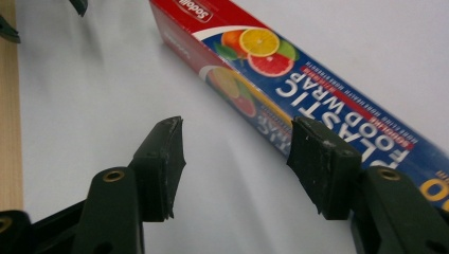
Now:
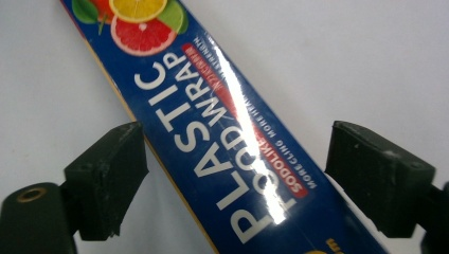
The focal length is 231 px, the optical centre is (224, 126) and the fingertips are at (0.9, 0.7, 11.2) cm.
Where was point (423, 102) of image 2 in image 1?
out of view
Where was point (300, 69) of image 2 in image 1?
[355, 79]
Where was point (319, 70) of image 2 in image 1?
[370, 78]
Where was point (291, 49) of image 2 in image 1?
[345, 66]
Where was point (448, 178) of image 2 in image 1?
out of view
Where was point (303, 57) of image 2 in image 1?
[355, 71]
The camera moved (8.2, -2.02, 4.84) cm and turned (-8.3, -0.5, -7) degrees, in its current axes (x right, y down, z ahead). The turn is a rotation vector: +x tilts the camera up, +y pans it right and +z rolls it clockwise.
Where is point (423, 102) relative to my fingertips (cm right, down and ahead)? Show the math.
Match in image 1: out of view, so can't triangulate
Depth by eye ~ 15.5 cm
Right of the camera ~ 13.5 cm
Down from the camera ~ -1.7 cm
Offset = (right, down, depth) - fingertips = (13.5, -1.7, 15.5) - (0.9, 0.7, 11.2) = (12.6, -2.4, 4.3) cm
Between the fingers? no
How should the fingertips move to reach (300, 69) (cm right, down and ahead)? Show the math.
Match in image 1: (355, 79)
Lens distortion: small
Without the rotation = (355, 79) rotated by (8.3, 0.5, 7) degrees = (370, 60)
Disparity in x = 370 - 300 = 70 px
Pixels from centre = 370 - 224 = 146 px
Depth = (focal length * move right - pixels from centre * move ahead) / disparity = (231 * 8.2 - 146 * 4.84) / 70 = (1894.2 - 706.64) / 70 = 1187.56 / 70 = 17.0 cm
Right of the camera = (x - centre x) * depth / focal length = (300 - 224) * 17.0 / 231 = 5.6 cm
Down from the camera = (y - centre y) * depth / focal length = (69 - 126) * 17.0 / 231 = -4.2 cm
Offset = (right, down, depth) - fingertips = (5.6, -4.2, 17.0) - (0.9, 0.7, 11.2) = (4.7, -4.9, 5.8) cm
Between the fingers? no
